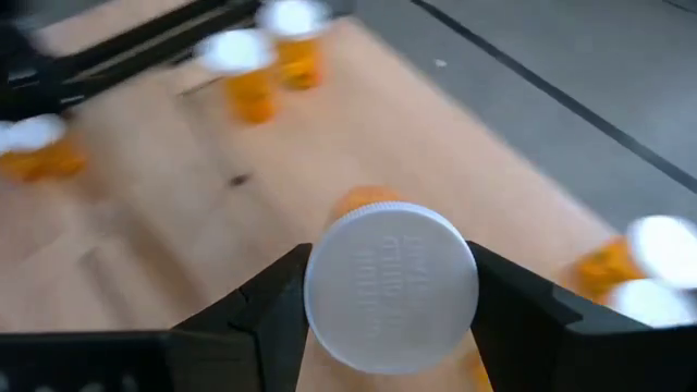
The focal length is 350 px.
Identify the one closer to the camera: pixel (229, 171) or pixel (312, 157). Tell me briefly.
Pixel (312, 157).
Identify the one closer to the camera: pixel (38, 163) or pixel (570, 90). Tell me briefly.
Pixel (38, 163).
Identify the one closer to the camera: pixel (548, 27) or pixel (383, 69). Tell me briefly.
Pixel (383, 69).
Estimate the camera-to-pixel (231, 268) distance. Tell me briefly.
It's 39.5 cm away.
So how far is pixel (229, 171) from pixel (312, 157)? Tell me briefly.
approx 19.4 cm
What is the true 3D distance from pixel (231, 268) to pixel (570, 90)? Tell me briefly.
Looks like 177.3 cm.
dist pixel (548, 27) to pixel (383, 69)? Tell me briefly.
Around 193.2 cm.
